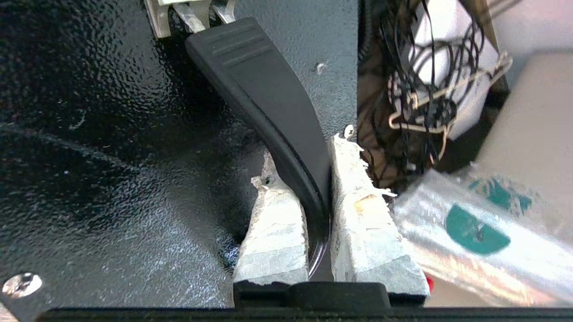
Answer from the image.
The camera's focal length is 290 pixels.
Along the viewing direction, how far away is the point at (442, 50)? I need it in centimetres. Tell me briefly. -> In camera coordinates, the point at (442, 50) has a depth of 62.2 cm.
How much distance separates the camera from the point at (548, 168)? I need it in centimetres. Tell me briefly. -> The point at (548, 168) lies at roughly 60.4 cm from the camera.
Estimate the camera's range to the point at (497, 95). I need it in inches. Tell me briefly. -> Measured from the camera, the point at (497, 95) is 32.3 in away.
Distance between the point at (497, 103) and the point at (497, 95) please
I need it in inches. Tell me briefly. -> Measured in 3D, the distance from the point at (497, 103) to the point at (497, 95) is 0.9 in.
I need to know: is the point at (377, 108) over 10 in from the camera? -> Yes
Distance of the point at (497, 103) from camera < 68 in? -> Yes
